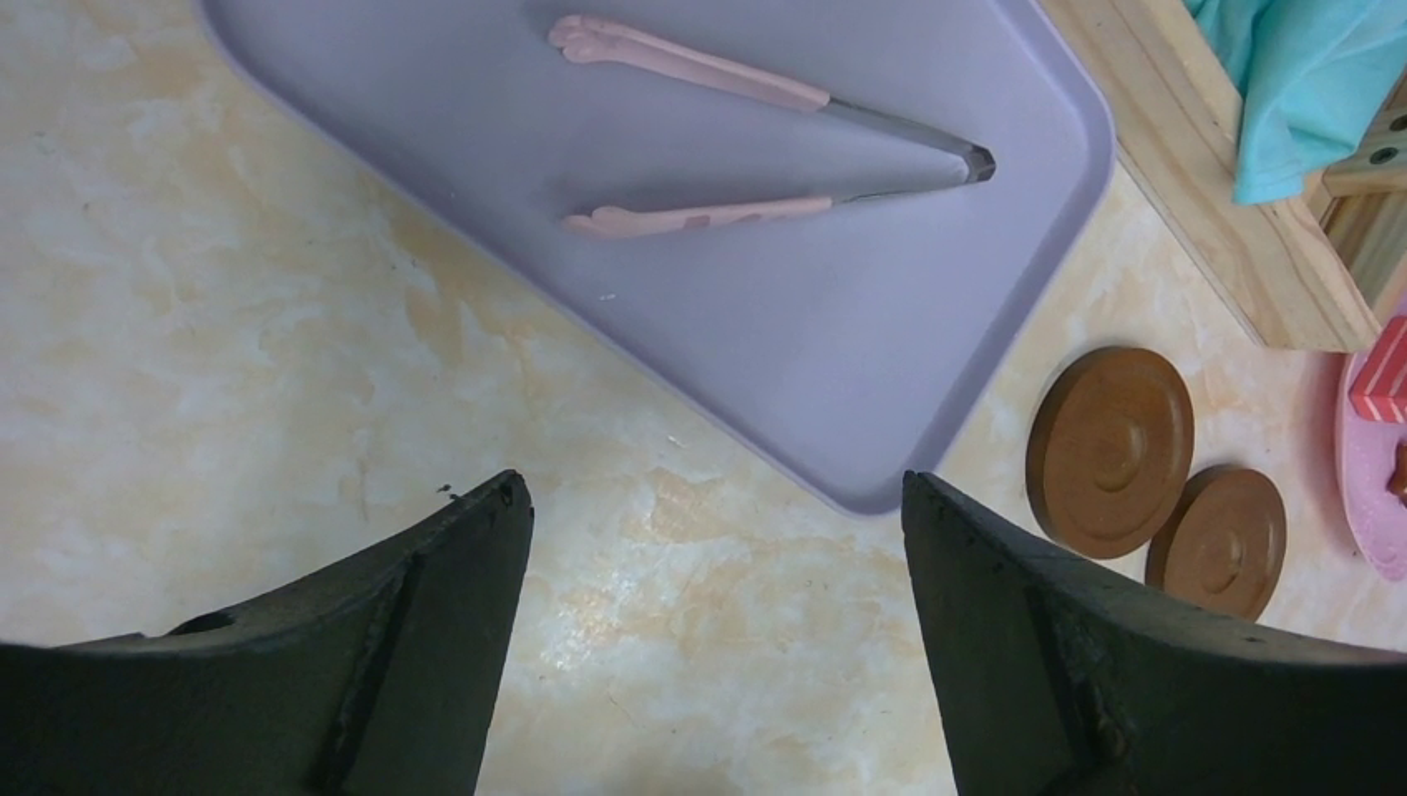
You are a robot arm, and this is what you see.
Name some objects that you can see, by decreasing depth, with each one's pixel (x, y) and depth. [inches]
pink plate: [1366, 450], 18.1 in
brown round lid: [1221, 549], 16.2 in
brown round lid: [1110, 448], 14.2 in
teal cloth: [1311, 77], 13.8 in
wooden box: [1324, 269], 13.2 in
gray tray: [848, 347], 11.6 in
pink tongs: [581, 38], 8.9 in

